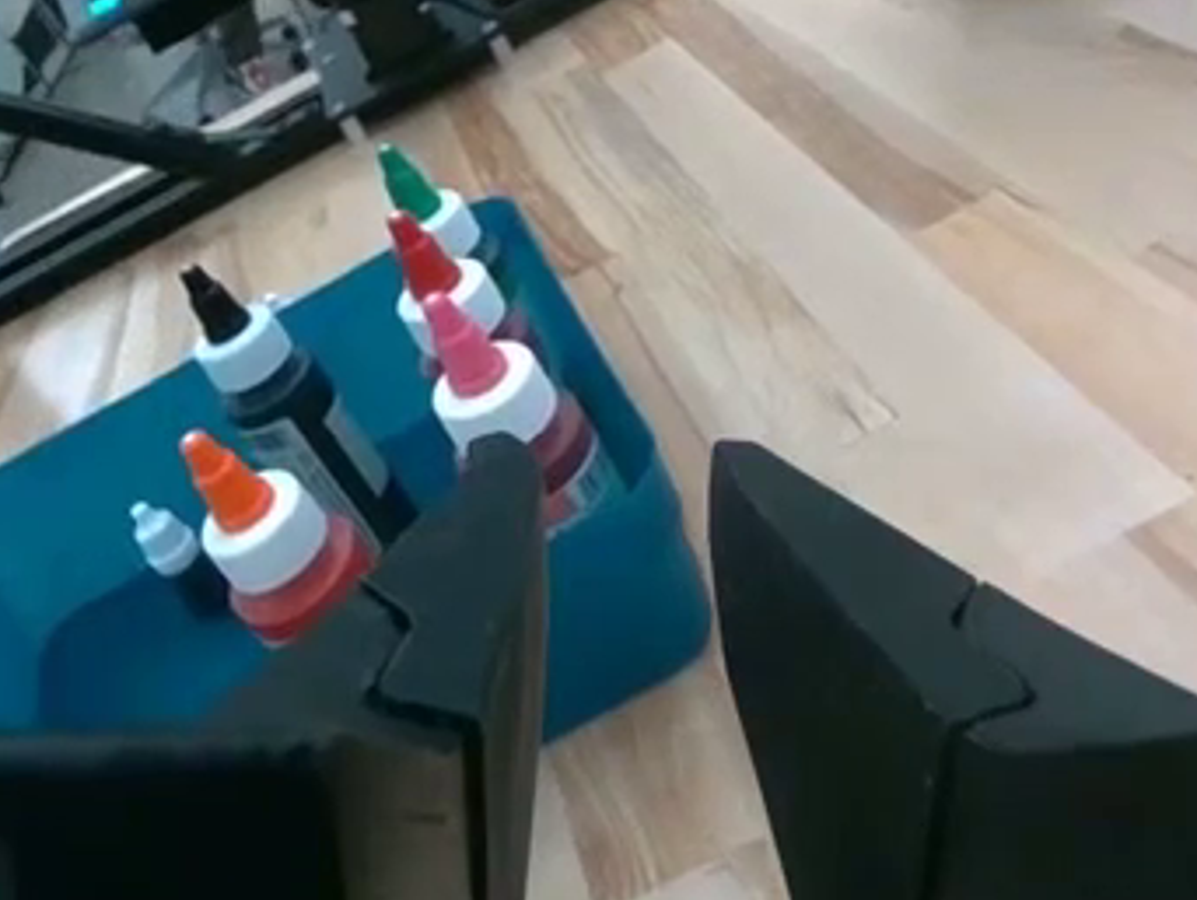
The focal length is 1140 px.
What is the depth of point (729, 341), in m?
0.401
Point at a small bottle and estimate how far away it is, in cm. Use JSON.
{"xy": [495, 397], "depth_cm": 26.0}
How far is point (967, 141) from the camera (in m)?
0.432
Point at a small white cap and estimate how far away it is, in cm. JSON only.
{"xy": [260, 558], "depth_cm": 26.0}
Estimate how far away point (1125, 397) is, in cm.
30.8
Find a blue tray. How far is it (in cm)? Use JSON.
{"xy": [36, 632], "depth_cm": 42.7}
